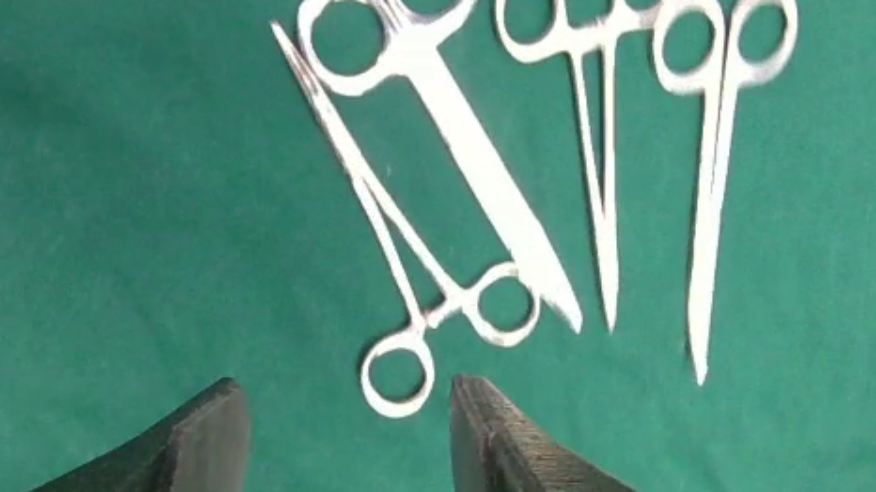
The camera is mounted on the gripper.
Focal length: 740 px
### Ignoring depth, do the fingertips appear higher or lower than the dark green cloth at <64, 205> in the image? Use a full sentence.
In the image, the fingertips appear lower than the dark green cloth at <64, 205>.

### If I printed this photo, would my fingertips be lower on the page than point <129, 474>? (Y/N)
N.

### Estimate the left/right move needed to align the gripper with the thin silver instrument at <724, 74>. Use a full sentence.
Seen from the wrist camera, the thin silver instrument at <724, 74> is offset from the fingertips by 4.7 inches right.

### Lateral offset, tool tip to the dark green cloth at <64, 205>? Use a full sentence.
The lateral shift required before the jaws line up with the dark green cloth is 2.9 inches left.

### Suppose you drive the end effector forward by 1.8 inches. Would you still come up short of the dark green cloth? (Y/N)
Y

